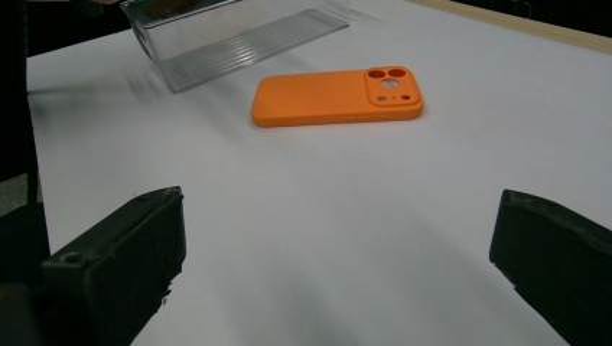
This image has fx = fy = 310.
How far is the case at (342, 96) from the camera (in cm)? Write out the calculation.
Actual size ≈ 15.2 cm
Endpoints: (253, 101), (421, 92)
Size in the image = sqrt((421 - 253)^2 + (101 - 92)^2) = 168 px
Distance from the camera = focal length * actual size / size in the image = 310 * 15.2 / 168 = 28.0 cm
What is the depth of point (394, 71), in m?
0.303
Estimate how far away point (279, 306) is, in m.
0.170
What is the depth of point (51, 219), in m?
0.235
